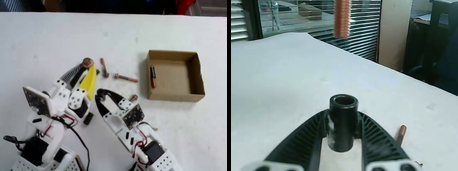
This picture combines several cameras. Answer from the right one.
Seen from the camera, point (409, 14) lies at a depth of 1.23m.
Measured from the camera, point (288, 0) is 0.75m away.
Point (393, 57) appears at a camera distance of 1.25m.
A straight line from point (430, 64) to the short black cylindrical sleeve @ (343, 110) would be 0.52m long.
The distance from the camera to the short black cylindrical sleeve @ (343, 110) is 0.12m.
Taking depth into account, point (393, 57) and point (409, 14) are 0.31m apart.
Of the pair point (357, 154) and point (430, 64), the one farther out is point (430, 64).
